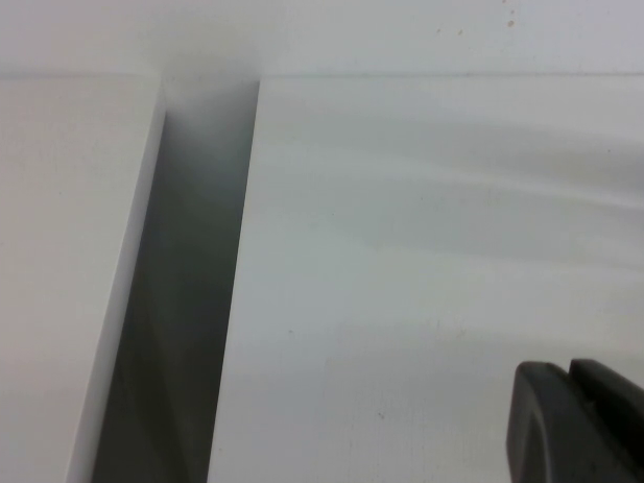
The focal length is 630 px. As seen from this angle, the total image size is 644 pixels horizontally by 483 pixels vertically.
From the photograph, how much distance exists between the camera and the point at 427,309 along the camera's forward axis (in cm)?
35.1

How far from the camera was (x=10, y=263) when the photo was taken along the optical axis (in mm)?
375

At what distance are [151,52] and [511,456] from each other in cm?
49.8

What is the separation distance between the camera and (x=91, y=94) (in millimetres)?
540

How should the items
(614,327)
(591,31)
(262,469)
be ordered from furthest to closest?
1. (591,31)
2. (614,327)
3. (262,469)

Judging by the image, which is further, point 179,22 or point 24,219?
point 179,22

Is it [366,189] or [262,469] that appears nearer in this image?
[262,469]

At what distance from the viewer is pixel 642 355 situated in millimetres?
328

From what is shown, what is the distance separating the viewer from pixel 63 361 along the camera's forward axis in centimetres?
31.8

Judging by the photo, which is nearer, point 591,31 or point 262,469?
point 262,469

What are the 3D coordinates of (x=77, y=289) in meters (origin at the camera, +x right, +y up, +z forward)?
(-0.139, -0.027, 0.359)

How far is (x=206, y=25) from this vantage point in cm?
52.2

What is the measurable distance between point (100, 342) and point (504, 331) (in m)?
0.214

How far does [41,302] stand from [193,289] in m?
0.353

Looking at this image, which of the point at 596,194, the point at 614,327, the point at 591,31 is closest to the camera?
the point at 614,327

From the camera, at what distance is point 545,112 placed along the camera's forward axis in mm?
531

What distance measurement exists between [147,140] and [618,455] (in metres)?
0.454

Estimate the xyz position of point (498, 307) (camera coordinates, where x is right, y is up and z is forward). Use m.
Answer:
(0.098, -0.037, 0.353)

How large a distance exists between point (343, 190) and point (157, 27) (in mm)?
221

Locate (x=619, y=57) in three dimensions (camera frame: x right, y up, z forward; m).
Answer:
(0.266, 0.165, 0.575)

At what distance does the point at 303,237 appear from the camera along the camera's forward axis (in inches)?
15.65

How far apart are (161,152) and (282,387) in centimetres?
35.2

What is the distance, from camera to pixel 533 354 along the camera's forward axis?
327 millimetres
